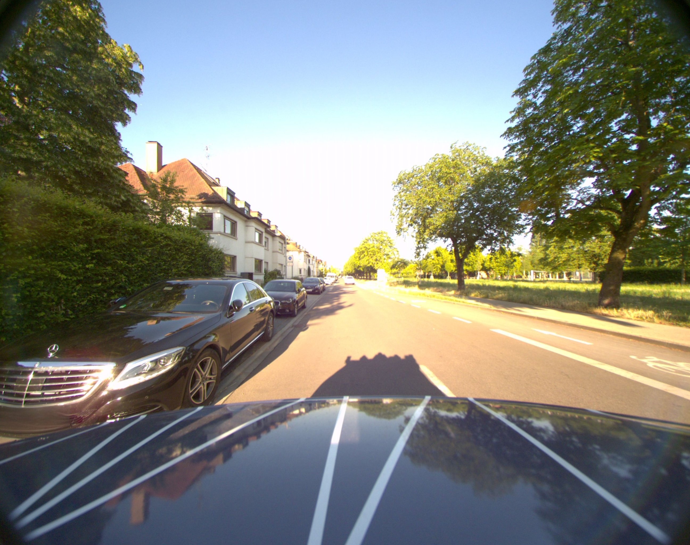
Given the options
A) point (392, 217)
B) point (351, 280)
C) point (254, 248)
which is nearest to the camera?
point (392, 217)

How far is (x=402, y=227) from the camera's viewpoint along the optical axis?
17.6m

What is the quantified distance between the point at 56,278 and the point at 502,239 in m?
21.2

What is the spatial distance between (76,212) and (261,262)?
20.8 metres

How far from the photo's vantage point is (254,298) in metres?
5.14

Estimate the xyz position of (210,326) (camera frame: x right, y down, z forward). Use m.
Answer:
(-1.91, 0.72, 3.40)

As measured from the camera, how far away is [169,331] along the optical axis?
307 centimetres

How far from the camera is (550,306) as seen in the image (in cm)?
992

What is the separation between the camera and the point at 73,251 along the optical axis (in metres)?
5.17

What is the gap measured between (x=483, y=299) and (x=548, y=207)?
20.9 ft

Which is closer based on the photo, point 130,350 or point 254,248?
point 130,350

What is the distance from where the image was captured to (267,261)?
97.6 feet

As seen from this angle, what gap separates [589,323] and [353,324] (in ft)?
22.9

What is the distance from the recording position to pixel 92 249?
5.63m

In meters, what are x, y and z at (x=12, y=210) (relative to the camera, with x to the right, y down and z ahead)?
(-5.75, -1.11, 4.17)

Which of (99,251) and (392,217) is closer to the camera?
(99,251)

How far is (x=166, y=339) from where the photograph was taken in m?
2.83

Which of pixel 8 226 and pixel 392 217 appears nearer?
pixel 8 226

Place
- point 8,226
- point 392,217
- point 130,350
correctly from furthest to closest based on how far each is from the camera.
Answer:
point 392,217
point 8,226
point 130,350

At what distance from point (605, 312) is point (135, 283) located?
48.1ft

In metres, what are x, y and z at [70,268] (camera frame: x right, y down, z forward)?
(-5.91, -0.14, 5.20)

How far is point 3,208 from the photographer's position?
4063 mm

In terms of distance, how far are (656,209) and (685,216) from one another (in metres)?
0.74
